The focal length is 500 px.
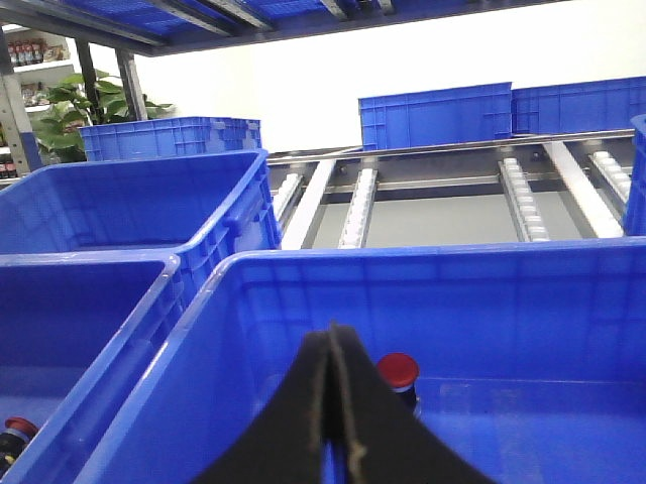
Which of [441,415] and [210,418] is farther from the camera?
[441,415]

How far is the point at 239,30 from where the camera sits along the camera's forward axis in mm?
2115

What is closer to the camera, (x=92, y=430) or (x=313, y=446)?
(x=313, y=446)

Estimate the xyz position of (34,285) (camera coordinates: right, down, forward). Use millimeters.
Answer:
(-324, 63, 569)

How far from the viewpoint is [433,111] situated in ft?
4.808

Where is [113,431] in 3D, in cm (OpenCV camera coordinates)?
(-13.5, 13.1, 32.7)

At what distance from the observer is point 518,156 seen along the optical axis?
1077 millimetres

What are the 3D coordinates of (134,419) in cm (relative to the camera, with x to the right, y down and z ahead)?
(-12.3, 12.6, 33.3)

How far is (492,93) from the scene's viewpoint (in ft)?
4.656

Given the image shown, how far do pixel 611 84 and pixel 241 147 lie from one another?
129.9 centimetres

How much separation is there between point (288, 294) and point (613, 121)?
5.244ft

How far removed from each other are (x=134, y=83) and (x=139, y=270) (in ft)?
6.085

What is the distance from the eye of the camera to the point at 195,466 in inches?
15.95

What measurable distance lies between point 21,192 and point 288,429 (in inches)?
35.77

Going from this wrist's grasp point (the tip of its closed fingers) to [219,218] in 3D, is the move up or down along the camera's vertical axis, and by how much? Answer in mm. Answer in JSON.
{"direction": "up", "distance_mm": 47}

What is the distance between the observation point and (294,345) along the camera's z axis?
1.792 ft

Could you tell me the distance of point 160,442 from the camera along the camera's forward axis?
1.182 feet

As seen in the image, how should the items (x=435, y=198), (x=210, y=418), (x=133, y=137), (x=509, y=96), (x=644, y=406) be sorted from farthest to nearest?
(x=133, y=137) > (x=509, y=96) > (x=435, y=198) > (x=644, y=406) > (x=210, y=418)

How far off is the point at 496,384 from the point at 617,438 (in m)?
0.112

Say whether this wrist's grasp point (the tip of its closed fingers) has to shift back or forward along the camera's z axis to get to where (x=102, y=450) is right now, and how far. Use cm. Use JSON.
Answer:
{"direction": "forward", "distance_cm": 19.8}

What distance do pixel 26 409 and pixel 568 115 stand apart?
5.731 feet

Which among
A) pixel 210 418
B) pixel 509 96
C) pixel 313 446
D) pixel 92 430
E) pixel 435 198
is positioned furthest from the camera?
pixel 509 96

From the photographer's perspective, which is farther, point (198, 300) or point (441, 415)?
point (441, 415)

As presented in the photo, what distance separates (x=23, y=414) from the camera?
577mm

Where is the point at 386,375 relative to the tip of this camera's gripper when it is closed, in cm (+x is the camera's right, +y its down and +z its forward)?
(5.7, 10.0, 33.5)

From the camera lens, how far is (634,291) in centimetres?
44.5

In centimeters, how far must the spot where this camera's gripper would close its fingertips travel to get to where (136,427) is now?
27.1
